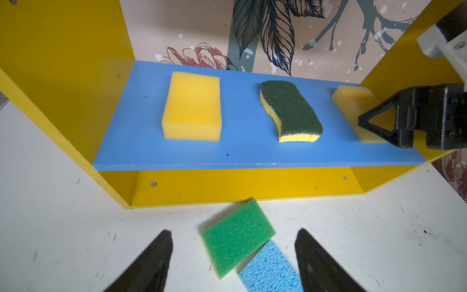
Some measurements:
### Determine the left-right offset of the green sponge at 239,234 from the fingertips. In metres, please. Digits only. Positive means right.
+0.014

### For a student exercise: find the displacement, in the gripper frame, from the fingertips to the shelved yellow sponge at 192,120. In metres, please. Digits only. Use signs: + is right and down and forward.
(-0.046, -0.021, +0.128)

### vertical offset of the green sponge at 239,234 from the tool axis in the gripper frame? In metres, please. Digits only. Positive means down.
+0.166

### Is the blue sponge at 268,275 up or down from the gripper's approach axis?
down

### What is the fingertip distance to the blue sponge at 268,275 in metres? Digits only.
0.223

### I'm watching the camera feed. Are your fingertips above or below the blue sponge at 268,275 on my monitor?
above

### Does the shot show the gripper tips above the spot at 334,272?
yes

